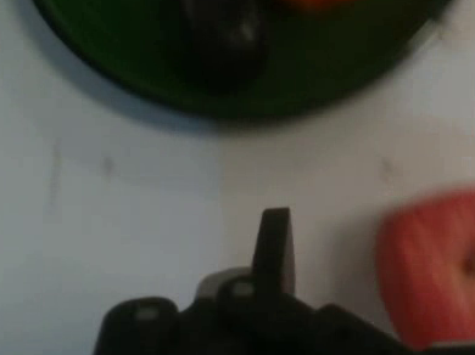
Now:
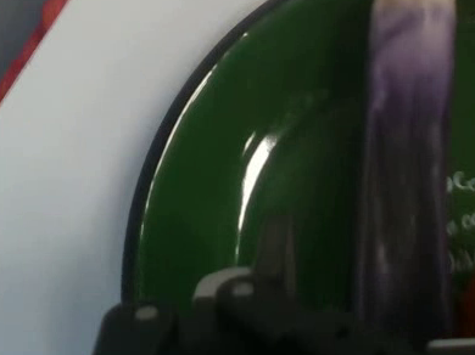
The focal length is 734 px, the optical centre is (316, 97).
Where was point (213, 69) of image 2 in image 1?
out of view
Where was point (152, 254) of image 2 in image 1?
out of view
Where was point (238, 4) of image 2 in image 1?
out of view
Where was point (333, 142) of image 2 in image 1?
out of view
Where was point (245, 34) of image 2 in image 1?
out of view
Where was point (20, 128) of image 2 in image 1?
out of view
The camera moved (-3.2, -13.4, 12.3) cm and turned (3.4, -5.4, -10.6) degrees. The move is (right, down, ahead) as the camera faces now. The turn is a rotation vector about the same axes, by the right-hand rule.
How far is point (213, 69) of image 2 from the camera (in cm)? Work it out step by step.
Match in image 1: out of view, so can't triangulate
Estimated depth: about 24.9 cm
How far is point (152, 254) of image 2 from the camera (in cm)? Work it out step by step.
Match in image 1: out of view, so can't triangulate
Estimated depth: about 23.7 cm
